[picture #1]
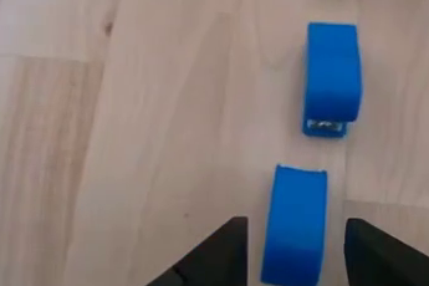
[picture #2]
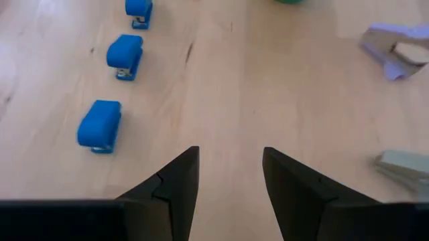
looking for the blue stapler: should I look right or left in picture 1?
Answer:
right
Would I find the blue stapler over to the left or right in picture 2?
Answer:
left
